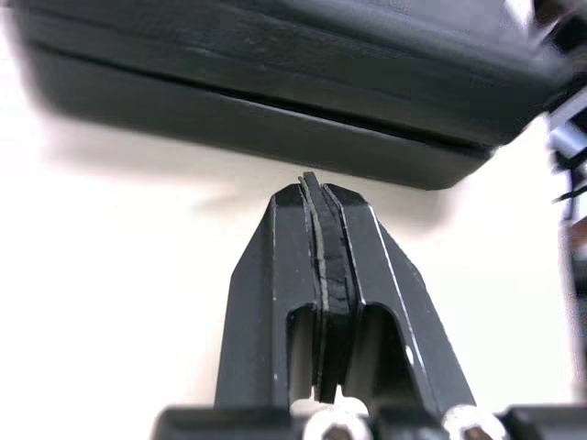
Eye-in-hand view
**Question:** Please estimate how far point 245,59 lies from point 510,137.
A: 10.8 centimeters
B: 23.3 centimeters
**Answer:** A

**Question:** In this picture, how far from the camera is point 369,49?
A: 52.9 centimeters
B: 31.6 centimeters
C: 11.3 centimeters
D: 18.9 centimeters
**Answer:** C

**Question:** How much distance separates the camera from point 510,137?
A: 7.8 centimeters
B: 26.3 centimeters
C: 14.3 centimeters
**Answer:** C

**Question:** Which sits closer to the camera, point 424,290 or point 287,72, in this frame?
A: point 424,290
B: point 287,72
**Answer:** A

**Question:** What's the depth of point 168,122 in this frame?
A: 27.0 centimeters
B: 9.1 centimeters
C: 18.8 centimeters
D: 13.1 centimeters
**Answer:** D

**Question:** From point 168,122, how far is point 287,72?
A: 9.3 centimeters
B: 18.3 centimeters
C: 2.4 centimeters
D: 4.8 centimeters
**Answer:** D

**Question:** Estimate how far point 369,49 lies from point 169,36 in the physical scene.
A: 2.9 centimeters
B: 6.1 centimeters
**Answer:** B

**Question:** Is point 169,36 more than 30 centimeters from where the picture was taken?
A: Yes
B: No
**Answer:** B

